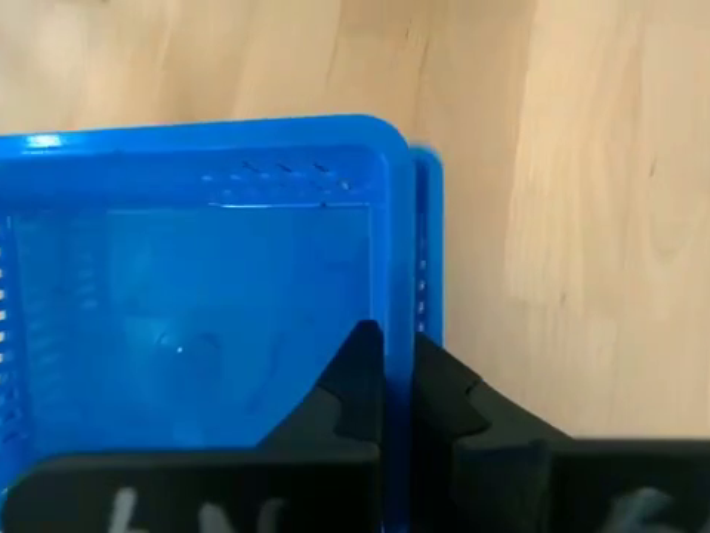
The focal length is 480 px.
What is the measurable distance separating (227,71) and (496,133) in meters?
0.141

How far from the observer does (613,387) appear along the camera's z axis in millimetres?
191

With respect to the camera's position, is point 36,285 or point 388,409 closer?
point 388,409

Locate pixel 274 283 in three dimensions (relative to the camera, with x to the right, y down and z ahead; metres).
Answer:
(-0.030, 0.006, 0.174)

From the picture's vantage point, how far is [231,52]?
249 mm

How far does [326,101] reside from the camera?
23.5 centimetres

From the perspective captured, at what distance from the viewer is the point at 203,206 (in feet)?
0.567

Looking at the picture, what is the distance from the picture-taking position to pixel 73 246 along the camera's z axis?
7.25 inches

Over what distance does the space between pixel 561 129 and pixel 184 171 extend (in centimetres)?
17.3

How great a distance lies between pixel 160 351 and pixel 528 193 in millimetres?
168

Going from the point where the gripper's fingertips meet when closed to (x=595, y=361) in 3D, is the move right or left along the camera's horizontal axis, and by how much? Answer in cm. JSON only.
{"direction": "right", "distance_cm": 9.0}

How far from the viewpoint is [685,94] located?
208 mm

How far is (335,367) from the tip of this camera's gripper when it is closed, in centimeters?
3.2

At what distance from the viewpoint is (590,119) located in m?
0.213

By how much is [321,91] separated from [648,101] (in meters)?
0.148

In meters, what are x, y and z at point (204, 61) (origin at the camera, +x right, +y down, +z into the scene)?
(-0.080, -0.110, 0.251)

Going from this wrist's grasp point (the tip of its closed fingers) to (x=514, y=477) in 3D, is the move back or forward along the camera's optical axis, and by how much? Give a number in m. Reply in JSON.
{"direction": "back", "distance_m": 0.063}

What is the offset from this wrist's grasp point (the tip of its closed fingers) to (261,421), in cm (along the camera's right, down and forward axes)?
(-4.2, 4.0, 6.9)

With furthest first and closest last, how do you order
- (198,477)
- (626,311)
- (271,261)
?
(626,311)
(271,261)
(198,477)

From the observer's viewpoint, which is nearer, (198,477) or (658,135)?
(198,477)

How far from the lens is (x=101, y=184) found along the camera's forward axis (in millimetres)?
128

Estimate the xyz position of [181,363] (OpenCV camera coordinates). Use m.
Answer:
(-0.067, 0.037, 0.182)

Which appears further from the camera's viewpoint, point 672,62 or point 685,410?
point 672,62

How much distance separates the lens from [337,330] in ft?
0.562

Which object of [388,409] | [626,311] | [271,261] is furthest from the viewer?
[626,311]

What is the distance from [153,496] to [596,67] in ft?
0.804
